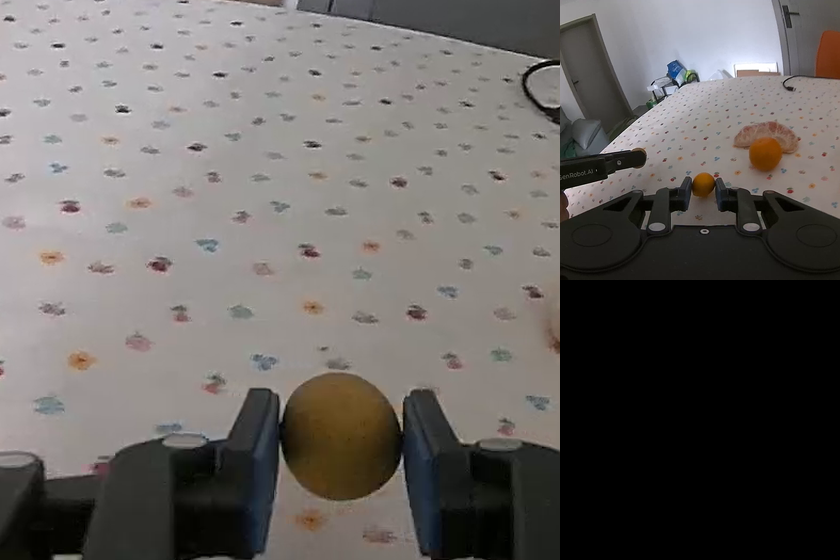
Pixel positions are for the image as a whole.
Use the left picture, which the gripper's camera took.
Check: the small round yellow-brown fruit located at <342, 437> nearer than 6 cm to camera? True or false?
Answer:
false
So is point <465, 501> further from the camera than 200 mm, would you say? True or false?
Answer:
false
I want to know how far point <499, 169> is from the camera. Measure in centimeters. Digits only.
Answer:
37.1
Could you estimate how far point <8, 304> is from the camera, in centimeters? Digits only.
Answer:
23.5
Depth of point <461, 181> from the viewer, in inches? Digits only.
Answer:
14.0
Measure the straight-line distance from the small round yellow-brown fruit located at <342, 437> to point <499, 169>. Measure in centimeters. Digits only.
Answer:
26.7
